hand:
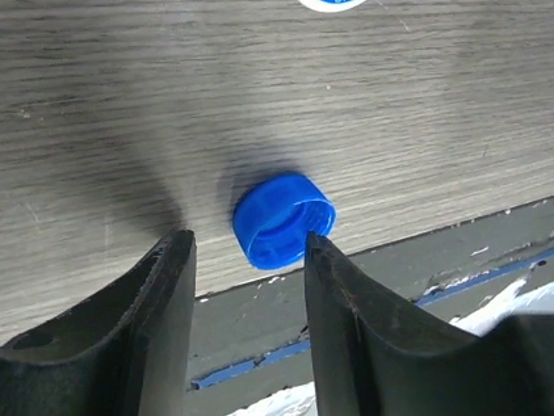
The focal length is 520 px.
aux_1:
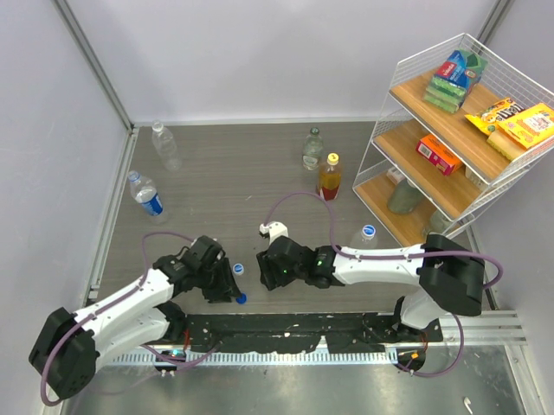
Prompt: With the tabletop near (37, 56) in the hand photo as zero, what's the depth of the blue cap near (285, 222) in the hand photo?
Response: 67 millimeters

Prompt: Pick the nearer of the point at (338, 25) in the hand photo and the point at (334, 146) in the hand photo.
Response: The point at (338, 25) in the hand photo

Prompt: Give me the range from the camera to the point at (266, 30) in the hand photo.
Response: 115 millimeters

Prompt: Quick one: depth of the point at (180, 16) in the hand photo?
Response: 103 millimeters

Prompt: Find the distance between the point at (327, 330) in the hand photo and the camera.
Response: 91 millimeters

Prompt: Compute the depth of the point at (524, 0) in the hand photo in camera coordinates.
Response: 152 millimeters

